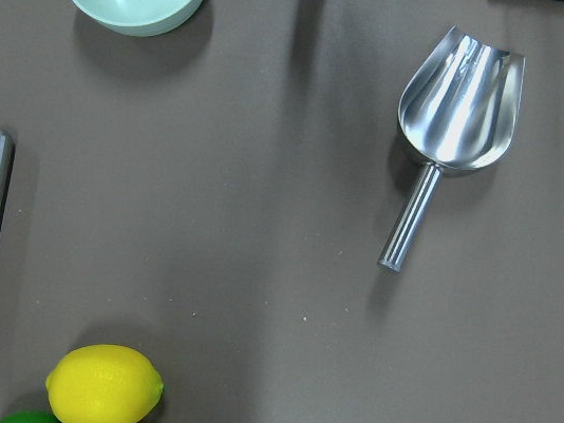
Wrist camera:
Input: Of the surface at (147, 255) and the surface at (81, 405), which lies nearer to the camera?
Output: surface at (81, 405)
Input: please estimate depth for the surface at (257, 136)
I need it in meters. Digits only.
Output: 0.452
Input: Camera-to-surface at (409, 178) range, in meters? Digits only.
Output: 0.441
